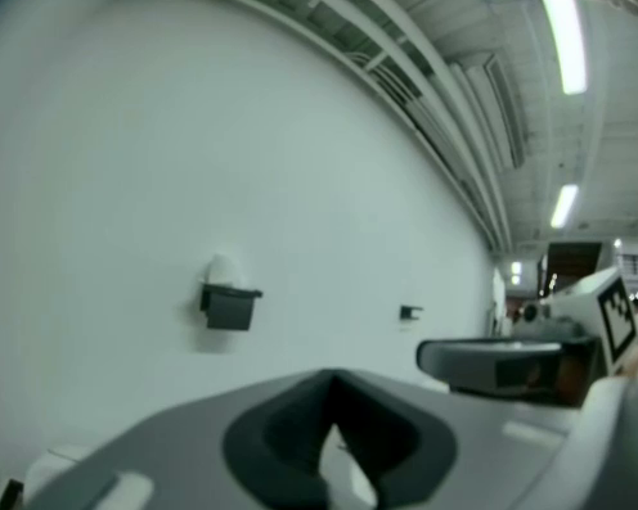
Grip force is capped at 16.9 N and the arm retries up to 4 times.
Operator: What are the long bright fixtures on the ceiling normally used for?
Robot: Lighting the room
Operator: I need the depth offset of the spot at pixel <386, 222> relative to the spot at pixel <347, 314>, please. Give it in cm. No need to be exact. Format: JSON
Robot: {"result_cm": 21}
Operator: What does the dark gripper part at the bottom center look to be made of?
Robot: Plastic or rubber
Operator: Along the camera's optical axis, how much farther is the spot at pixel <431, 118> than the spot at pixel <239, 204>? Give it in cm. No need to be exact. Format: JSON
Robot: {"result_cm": 56}
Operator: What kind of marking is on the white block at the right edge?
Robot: Black and white square fiducial-style pattern
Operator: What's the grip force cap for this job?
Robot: The grip force is capped at 16.9 N.
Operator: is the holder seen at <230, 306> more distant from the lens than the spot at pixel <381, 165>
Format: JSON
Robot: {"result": false}
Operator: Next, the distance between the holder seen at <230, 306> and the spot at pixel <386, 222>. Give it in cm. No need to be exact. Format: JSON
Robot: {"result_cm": 94}
